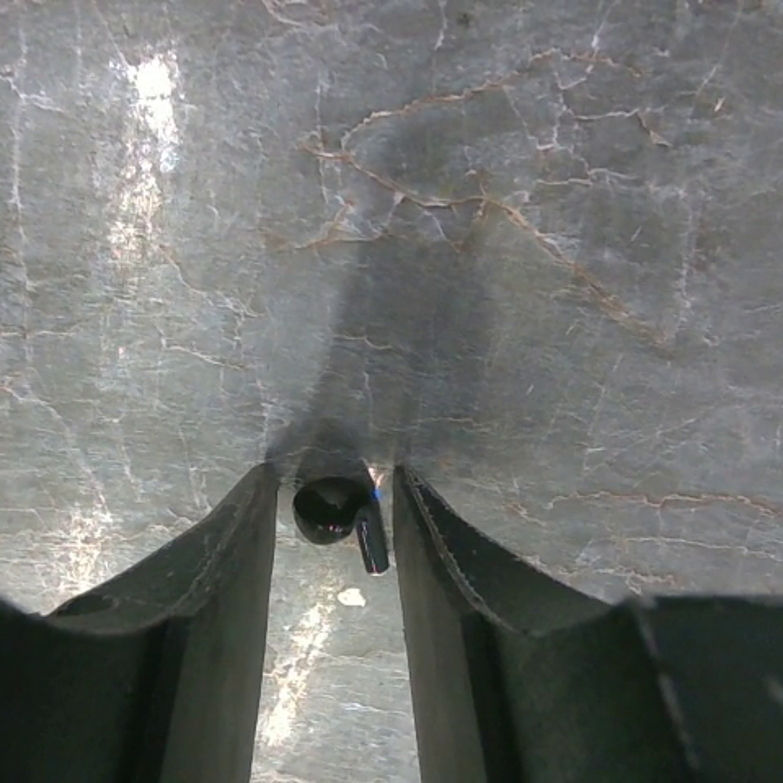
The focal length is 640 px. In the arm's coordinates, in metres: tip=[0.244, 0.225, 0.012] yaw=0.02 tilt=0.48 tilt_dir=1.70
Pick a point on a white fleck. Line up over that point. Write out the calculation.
White fleck: at (351, 596)
Spot straight below the gripper: (335, 478)
Gap right in the image: about 0.004 m
Gap up in the image: about -0.037 m
Image right, in the arm's axes = (cos(yaw), sin(yaw)) = (cos(0.02), sin(0.02)) = (1.000, 0.020)
Image up, in the arm's axes = (-sin(yaw), cos(yaw)) = (-0.020, 1.000)
Move = gap right * image right + gap up * image up = 0.004 * (1.000, 0.020) + (-0.037) * (-0.020, 1.000) = (0.005, -0.037) m
Target = tip + move = (0.244, 0.225) + (0.005, -0.037) = (0.249, 0.188) m
Length of the move = sqrt(0.005^2 + (-0.037)^2) = 0.037 m
Lined up to begin with (within 0.02 m)? 0.037 >= 0.02, so no
